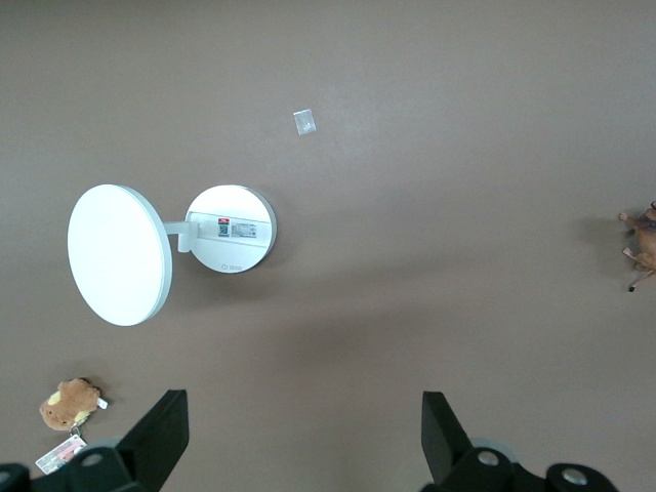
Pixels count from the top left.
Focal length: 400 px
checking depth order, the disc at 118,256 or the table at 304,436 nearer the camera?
The disc, by the look of it.
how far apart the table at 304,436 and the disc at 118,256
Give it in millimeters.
Just about 421 mm.
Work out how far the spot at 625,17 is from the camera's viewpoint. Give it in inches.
That's 19.7 in.
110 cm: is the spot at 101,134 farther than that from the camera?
Nope.
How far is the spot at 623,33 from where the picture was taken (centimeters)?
Roughly 50.4 cm.
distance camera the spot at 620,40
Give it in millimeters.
That's 505 mm.
